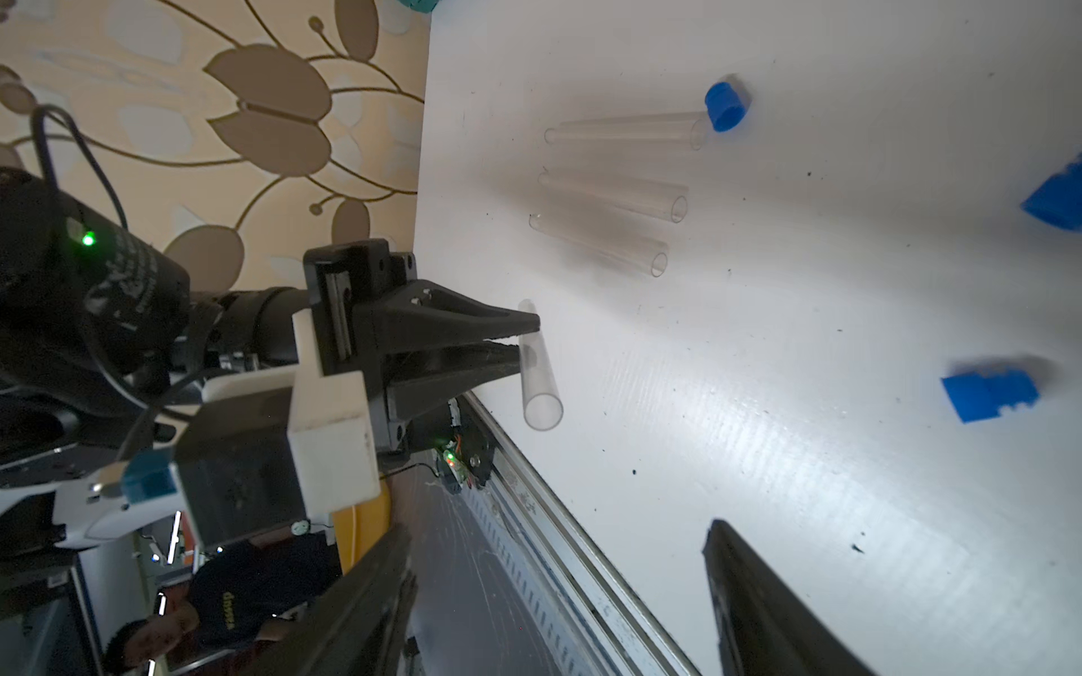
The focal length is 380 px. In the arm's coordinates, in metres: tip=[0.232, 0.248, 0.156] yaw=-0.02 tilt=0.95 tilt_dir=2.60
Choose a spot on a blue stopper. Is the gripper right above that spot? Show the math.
Blue stopper: pixel (978, 392)
Going straight down, the gripper lands at: (784, 432)
Offset right in the image ≈ 0.063 m
Offset up in the image ≈ 0.030 m
Image right, in the arm's axes = (cos(yaw), sin(yaw)) = (cos(-0.02), sin(-0.02)) = (1.000, -0.020)
Image up, in the arm's axes = (-sin(yaw), cos(yaw)) = (0.020, 1.000)
Move = offset right * image right + offset up * image up = 0.063 * (1.000, -0.020) + 0.030 * (0.020, 1.000) = (0.064, 0.029) m
Target = tip + move = (0.232, 0.248) + (0.064, 0.029) = (0.296, 0.277) m
Distance to move = sqrt(0.064^2 + 0.029^2) = 0.070 m
Lined up (within 0.02 m)? 0.070 >= 0.02, so no
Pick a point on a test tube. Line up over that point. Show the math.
Test tube: pixel (651, 198)
Going straight down, the gripper lands at: (784, 432)
Offset right in the image ≈ -0.079 m
Offset up in the image ≈ 0.123 m
Image right, in the arm's axes = (cos(yaw), sin(yaw)) = (cos(-0.02), sin(-0.02)) = (1.000, -0.020)
Image up, in the arm's axes = (-sin(yaw), cos(yaw)) = (0.020, 1.000)
Move = offset right * image right + offset up * image up = -0.079 * (1.000, -0.020) + 0.123 * (0.020, 1.000) = (-0.077, 0.125) m
Target = tip + move = (0.232, 0.248) + (-0.077, 0.125) = (0.155, 0.373) m
Distance to move = sqrt((-0.077)^2 + 0.125^2) = 0.147 m
Lined up already (within 0.02 m)? 0.147 >= 0.02, so no
